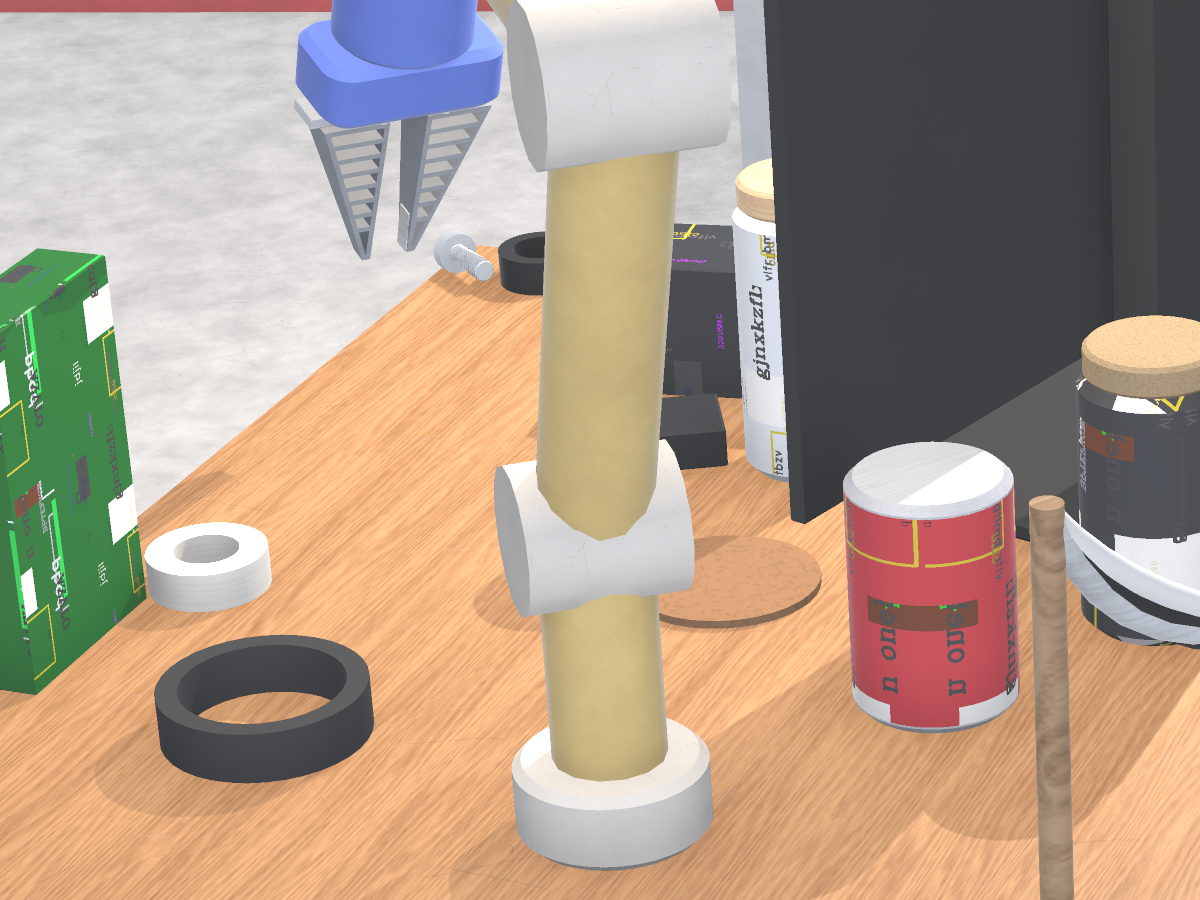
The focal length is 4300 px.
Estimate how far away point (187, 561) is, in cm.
207.2
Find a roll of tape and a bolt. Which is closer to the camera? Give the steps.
Roll of tape: pixel (269, 740), depth ≈ 187.1 cm
Bolt: pixel (461, 255), depth ≈ 239.5 cm
Compare the depths: 187.1 < 239.5
Answer: roll of tape
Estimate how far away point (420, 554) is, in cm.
208.0
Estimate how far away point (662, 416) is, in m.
2.159
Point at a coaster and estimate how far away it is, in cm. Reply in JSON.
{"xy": [742, 583], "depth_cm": 201.9}
